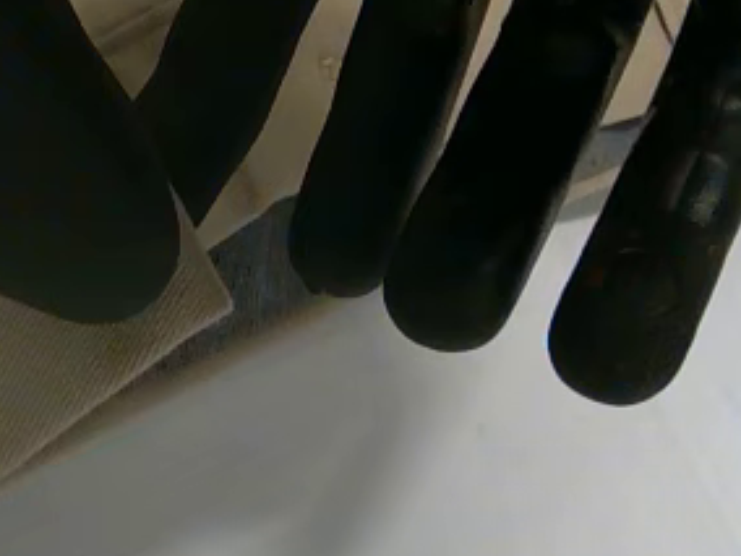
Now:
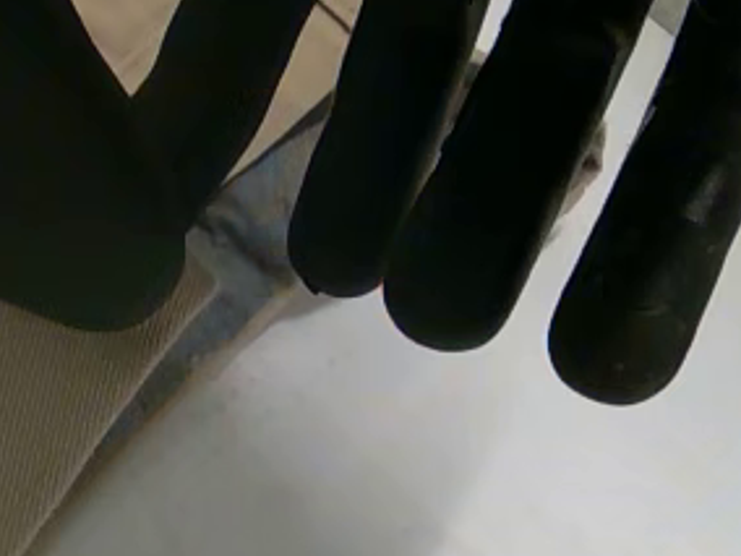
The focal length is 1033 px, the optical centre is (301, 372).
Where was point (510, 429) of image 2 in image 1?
[736, 313]
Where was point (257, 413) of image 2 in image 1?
hidden
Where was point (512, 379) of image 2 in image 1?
out of view
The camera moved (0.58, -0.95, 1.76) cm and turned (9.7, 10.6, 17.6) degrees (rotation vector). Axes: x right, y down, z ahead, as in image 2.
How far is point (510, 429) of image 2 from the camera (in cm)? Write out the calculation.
Match in image 1: (736, 313)
Lens distortion: small
With the camera's turn undone = (736, 313) rotated by (-9.7, -10.6, -17.6) degrees = (517, 391)
Shift in y = 391 - 429 = -38 px
Pixels from centre = 391 - 372 = 19 px
Depth = (focal length * move down - pixels from centre * move ahead) / shift = (1033 * (-0.95) - 19 * 1.76) / (-38) = (-981.35 - 33.44) / (-38) = -1014.79 / (-38) = 26.7 cm
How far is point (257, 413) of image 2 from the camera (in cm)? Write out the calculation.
Match in image 1: hidden, so can't triangulate
Depth ~ 22.0 cm
